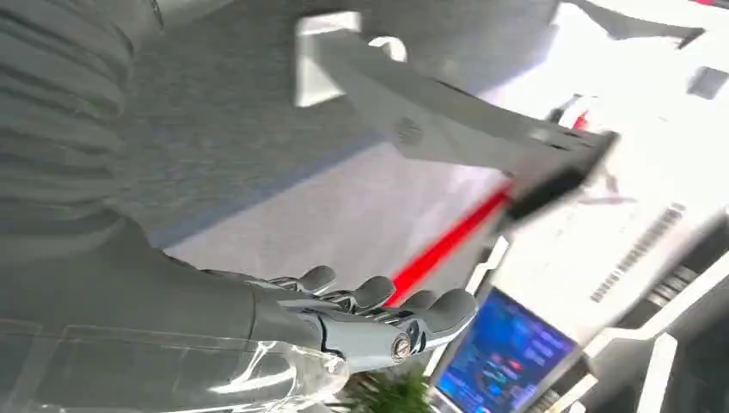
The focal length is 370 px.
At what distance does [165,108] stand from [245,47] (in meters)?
0.317

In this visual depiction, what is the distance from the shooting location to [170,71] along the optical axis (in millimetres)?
1025

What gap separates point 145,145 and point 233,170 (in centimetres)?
35.4

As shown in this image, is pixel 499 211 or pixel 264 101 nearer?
pixel 499 211

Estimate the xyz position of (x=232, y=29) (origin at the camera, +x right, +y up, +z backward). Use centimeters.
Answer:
(-39.9, 54.0, -111.2)

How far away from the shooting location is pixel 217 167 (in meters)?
1.330

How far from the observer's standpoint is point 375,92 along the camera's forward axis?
47.96 inches

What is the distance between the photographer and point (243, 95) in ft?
4.152

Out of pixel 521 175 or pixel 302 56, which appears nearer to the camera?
pixel 521 175

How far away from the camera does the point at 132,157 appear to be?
106.0cm

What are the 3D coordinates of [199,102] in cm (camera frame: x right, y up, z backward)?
(-51.2, 32.8, -114.2)

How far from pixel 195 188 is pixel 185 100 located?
32.5cm

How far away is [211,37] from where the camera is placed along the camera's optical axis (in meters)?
1.073

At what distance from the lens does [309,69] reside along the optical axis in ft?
4.618

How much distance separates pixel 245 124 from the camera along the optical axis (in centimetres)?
133.2

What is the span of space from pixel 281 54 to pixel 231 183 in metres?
0.510

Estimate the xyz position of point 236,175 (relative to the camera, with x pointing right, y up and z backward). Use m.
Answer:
(-0.492, 0.127, -1.425)

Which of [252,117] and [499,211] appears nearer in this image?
[499,211]

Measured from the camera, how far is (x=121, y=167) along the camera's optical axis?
1.049m

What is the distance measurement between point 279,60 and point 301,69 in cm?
9.5

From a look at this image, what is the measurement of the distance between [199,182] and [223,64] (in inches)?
16.16
